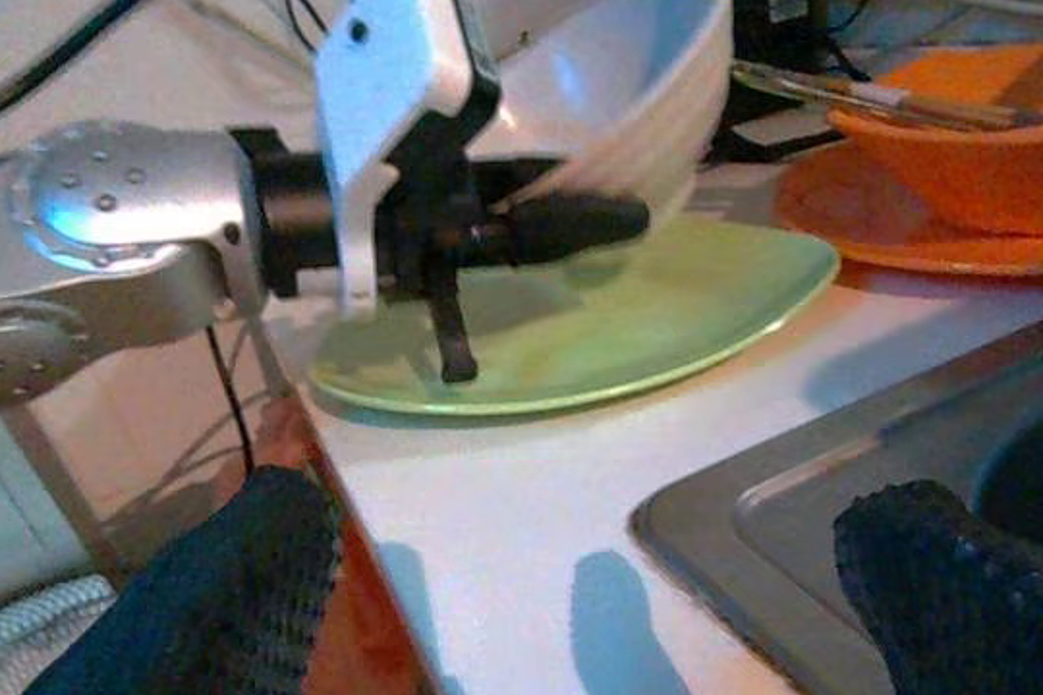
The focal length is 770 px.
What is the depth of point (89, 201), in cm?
22.2
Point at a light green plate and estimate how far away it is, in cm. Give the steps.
Pixel: (601, 325)
Endpoints: (324, 390), (836, 258)
Span in the image = sqrt((836 - 324)^2 + (390 - 258)^2) = 529 px
Actual span: about 21.3 cm
Distance = focal length * actual span / span in the image = 770 * 21.3 / 529 = 31.0 cm
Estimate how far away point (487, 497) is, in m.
0.25
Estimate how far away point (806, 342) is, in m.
0.29
